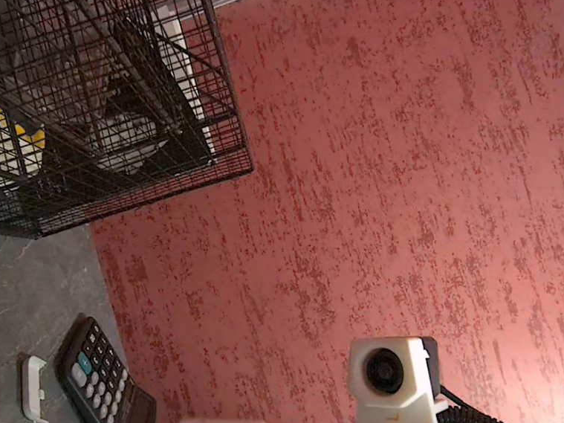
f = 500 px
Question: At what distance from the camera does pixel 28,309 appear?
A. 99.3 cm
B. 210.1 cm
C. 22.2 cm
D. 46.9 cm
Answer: D.

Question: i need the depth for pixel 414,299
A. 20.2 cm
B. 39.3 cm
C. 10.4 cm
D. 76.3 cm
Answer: D.

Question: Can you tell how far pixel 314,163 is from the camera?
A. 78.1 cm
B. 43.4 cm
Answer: A.

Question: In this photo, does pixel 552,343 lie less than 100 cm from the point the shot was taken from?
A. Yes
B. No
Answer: A.

